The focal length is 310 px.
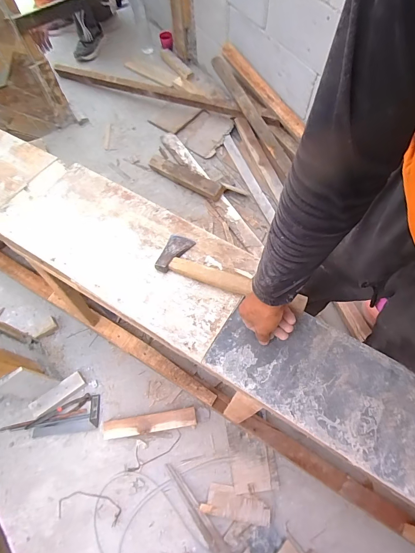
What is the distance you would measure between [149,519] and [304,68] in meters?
1.824

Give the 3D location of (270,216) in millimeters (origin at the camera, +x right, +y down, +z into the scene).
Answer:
(302, -284, 1472)

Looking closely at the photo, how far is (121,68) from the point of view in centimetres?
208.6

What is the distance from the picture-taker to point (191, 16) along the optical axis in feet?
6.193

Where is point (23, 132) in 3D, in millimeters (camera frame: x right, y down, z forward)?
(-976, -764, 1724)

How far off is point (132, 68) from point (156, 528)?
247.9 centimetres

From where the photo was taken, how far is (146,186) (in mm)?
1629

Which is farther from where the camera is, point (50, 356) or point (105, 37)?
point (105, 37)

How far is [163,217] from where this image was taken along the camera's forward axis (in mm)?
722

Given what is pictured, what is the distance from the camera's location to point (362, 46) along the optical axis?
8.10 inches

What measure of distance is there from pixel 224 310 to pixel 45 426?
871 millimetres

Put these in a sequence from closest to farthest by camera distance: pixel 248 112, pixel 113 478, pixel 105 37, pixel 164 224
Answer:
pixel 164 224 → pixel 113 478 → pixel 248 112 → pixel 105 37

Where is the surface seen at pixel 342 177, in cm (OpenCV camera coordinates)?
(12.4, -9.1, 28.5)

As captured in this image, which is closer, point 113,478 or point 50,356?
point 113,478

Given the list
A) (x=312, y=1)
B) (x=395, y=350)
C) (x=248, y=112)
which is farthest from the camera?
(x=248, y=112)

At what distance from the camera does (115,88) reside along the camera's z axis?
192.7 cm

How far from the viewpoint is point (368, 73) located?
21.2 cm

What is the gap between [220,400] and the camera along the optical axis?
1.025 meters

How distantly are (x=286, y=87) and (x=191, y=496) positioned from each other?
1.686 m

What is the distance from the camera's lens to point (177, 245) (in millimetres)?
672

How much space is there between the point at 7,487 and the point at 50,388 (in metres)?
0.331

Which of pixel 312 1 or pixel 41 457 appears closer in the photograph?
pixel 41 457

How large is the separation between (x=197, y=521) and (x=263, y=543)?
212 millimetres
